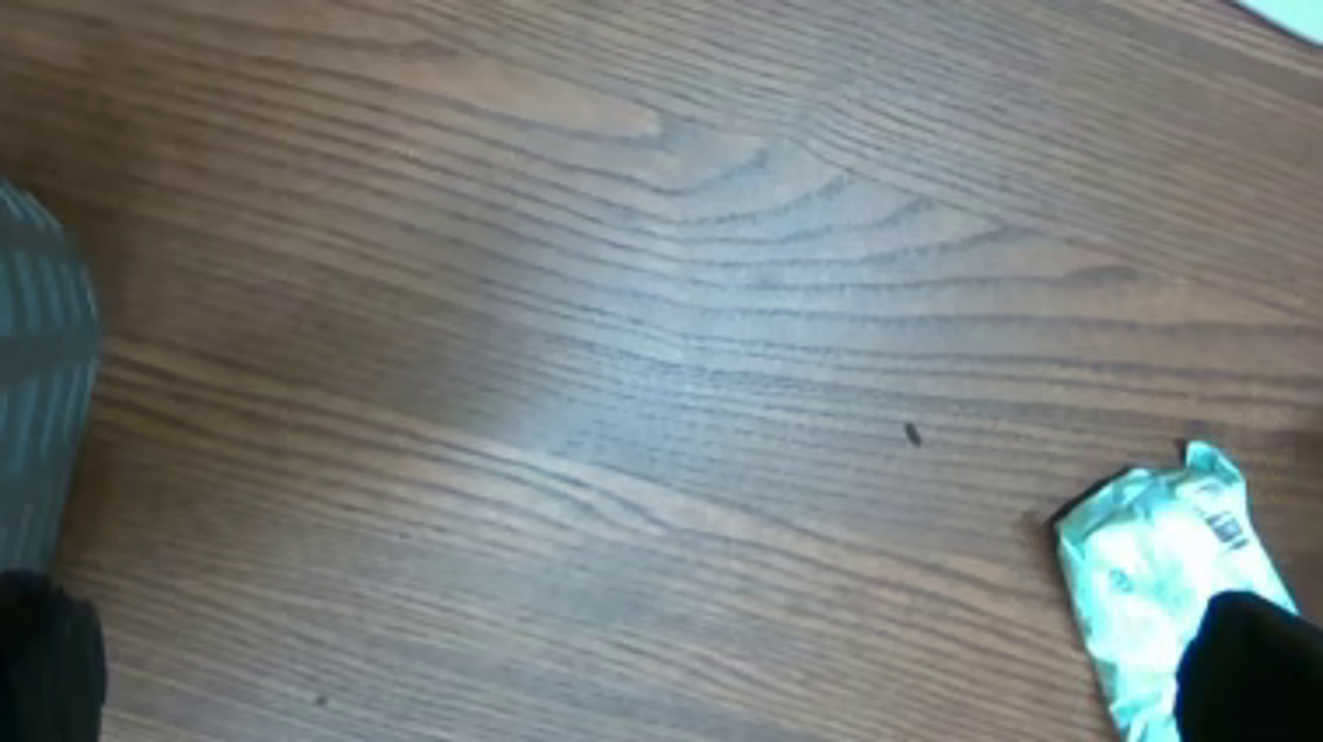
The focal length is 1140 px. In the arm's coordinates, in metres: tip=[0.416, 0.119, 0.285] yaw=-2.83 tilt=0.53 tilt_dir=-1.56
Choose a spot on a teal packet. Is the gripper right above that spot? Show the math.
Teal packet: at (1163, 551)
Spot straight below the gripper: (478, 382)
Error right in the image ≈ 0.236 m
Error up in the image ≈ -0.058 m
Image right, in the arm's axes = (cos(yaw), sin(yaw)) = (cos(-2.83), sin(-2.83)) = (-0.952, -0.307)
Image up, in the arm's axes = (-sin(yaw), cos(yaw)) = (0.307, -0.952)
Move = error right * image right + error up * image up = 0.236 * (-0.952, -0.307) + (-0.058) * (0.307, -0.952) = (-0.242, -0.017) m
Goal = tip + move = (0.416, 0.119) + (-0.242, -0.017) = (0.174, 0.102) m
Distance to move = sqrt((-0.242)^2 + (-0.017)^2) = 0.243 m
Lined up (within 0.02 m)? 0.243 >= 0.02, so no
